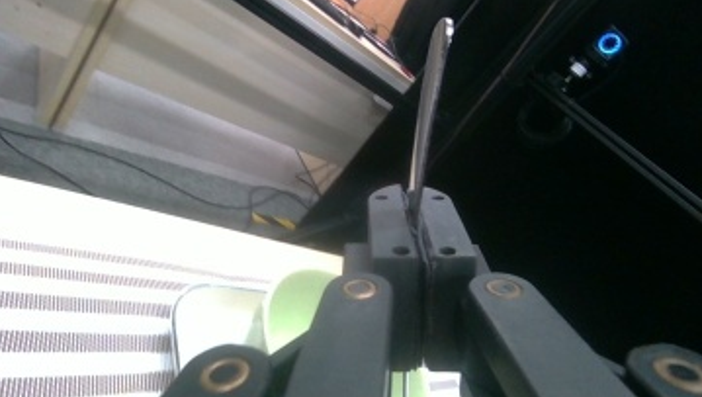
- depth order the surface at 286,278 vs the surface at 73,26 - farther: the surface at 73,26
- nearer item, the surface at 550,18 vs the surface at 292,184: the surface at 550,18
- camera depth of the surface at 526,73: 130 centimeters
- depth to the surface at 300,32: 98 centimeters
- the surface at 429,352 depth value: 8 centimeters
